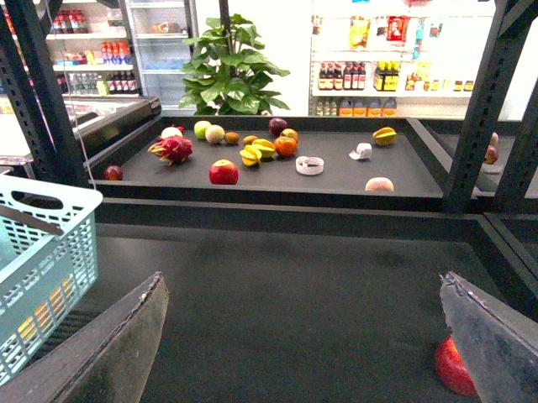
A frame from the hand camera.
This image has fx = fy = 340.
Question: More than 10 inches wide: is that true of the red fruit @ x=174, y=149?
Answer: no

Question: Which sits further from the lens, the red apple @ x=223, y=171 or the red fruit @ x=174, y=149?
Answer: red fruit

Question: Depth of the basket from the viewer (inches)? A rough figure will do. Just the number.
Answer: 19

